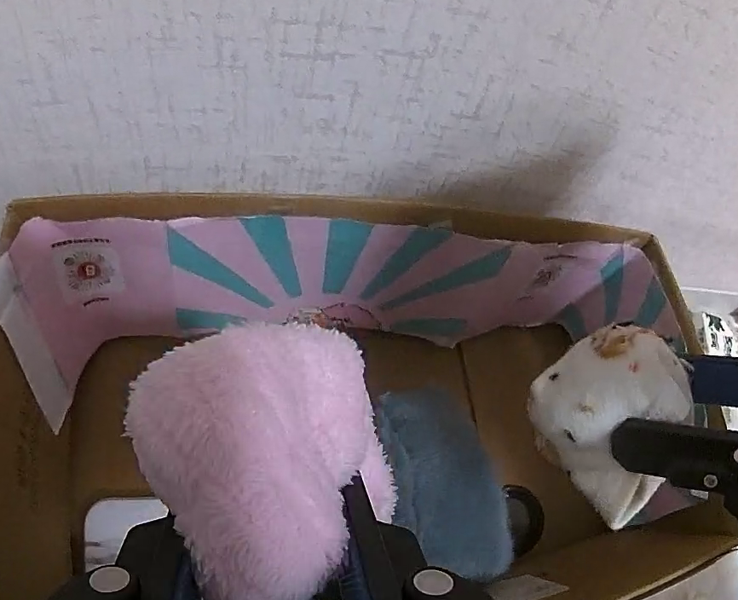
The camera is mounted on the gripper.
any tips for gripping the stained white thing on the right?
Grip gently, it's soft.
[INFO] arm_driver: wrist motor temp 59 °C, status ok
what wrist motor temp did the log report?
The log reported 59 °C.
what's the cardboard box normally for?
It's normally used for storing or shipping things.
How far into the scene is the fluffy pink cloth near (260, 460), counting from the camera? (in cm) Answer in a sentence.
That's 9 cm.
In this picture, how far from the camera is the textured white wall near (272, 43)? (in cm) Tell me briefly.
Estimated at 19 cm.
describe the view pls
A gripper holds a fluffy pink item over an open cardboard box with a blue-grey fuzzy item inside, while another gripper on the right holds a stained white soft item.
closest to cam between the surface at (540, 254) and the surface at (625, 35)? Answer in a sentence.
The surface at (625, 35) is nearer.
